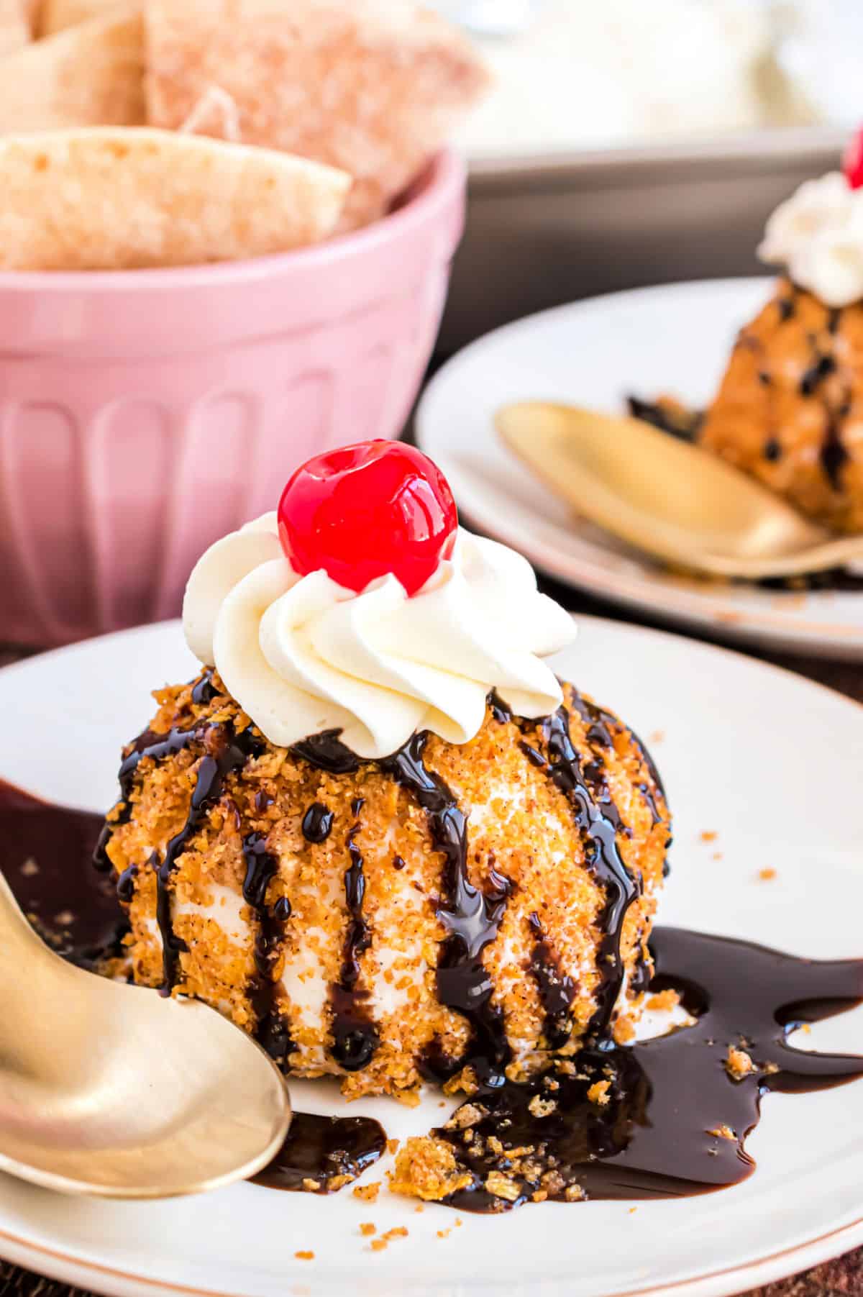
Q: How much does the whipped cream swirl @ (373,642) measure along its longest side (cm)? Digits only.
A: 5.0
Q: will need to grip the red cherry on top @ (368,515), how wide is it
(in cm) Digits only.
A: 2.4
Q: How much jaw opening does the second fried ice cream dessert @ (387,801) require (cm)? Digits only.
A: 7.1
